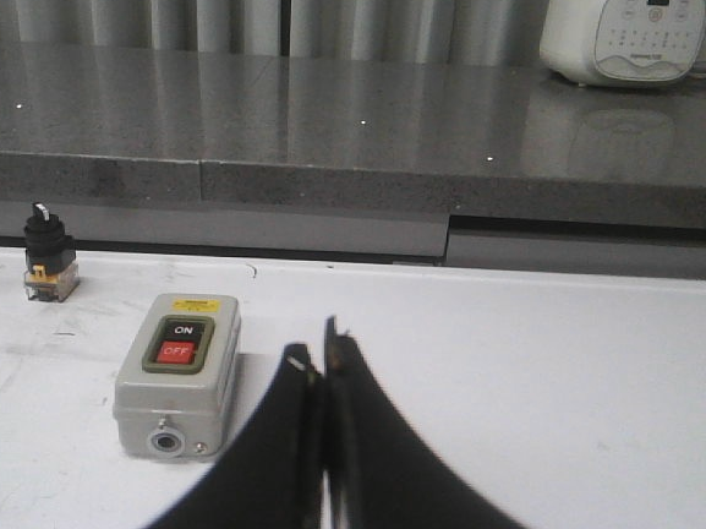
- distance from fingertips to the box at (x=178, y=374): 0.227 m.
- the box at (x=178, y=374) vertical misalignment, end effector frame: Down 0.119 m.
